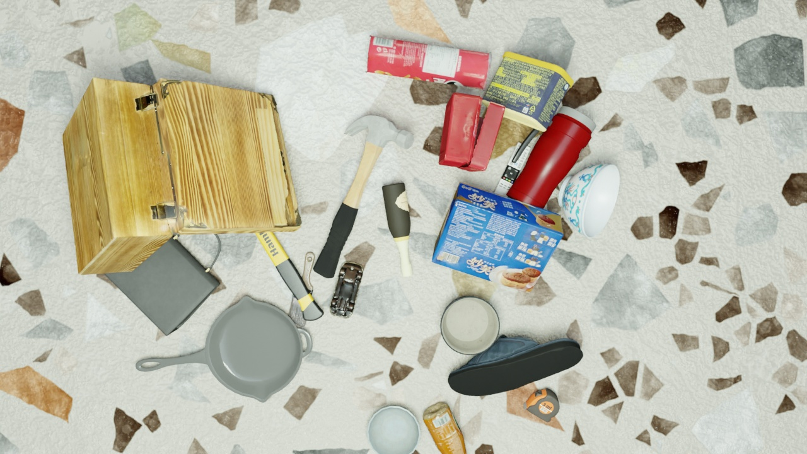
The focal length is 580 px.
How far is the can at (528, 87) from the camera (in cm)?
108.0
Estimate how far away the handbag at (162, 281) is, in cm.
113.1
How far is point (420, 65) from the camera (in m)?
1.066
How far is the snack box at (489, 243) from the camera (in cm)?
109.5
